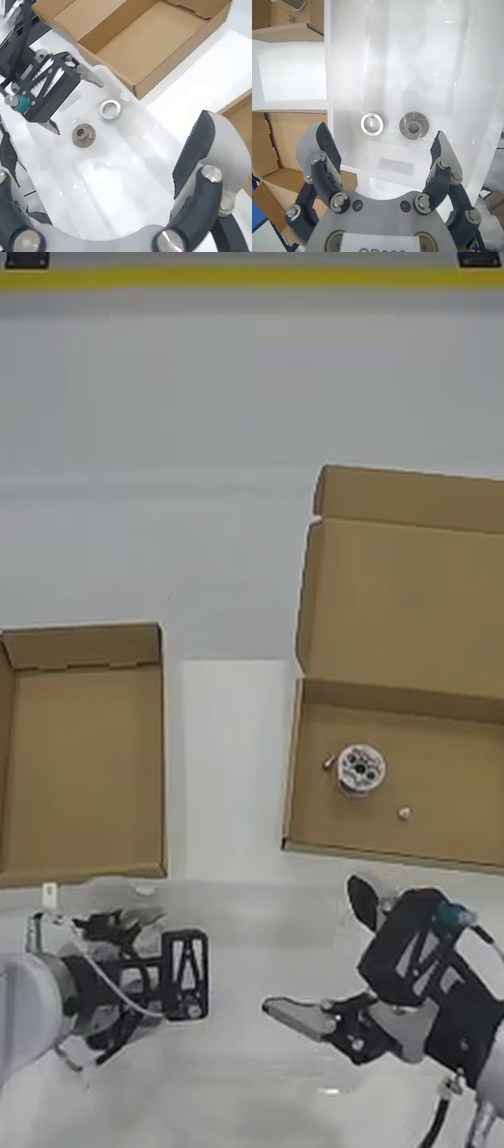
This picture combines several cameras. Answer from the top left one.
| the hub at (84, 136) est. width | 5.4 cm. |
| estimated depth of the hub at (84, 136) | 41.3 cm. |
